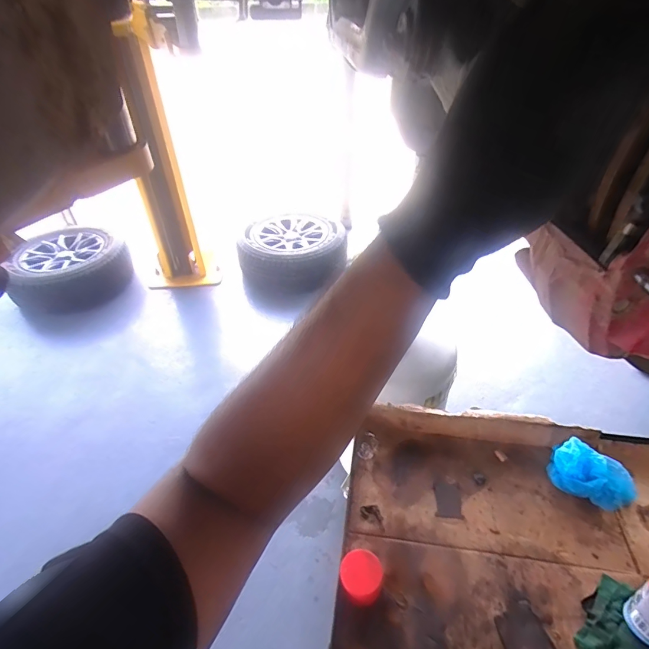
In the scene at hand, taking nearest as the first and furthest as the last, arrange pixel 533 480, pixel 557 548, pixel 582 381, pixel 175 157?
pixel 557 548 → pixel 533 480 → pixel 582 381 → pixel 175 157

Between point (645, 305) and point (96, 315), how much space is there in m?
2.762

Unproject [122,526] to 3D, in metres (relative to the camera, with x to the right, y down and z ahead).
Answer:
(-0.132, 0.132, 0.265)

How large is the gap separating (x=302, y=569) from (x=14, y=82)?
161.3 cm

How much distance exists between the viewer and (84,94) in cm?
22.7

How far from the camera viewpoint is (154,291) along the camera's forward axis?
2667 mm

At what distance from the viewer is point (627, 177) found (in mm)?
214

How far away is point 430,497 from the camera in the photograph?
756mm

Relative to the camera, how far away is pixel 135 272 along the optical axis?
2.672 metres

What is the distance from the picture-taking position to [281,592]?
143.5 centimetres

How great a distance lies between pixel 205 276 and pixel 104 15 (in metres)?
2.583

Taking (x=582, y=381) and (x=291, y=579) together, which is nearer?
(x=291, y=579)

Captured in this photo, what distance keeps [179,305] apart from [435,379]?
79.15 inches

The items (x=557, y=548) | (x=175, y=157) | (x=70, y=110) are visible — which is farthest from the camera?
(x=175, y=157)

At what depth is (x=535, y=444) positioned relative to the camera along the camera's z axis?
833 millimetres

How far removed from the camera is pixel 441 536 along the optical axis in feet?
2.299

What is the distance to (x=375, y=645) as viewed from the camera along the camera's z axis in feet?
1.943

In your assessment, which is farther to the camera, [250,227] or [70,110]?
[250,227]

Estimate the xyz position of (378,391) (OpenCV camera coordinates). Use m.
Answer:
(0.035, 0.043, 0.262)

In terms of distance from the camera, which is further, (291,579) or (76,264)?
(76,264)

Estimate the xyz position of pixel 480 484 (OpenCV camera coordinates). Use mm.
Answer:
(297, 303, 769)

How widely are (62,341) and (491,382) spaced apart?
91.59 inches

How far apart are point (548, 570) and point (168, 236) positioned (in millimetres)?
2565
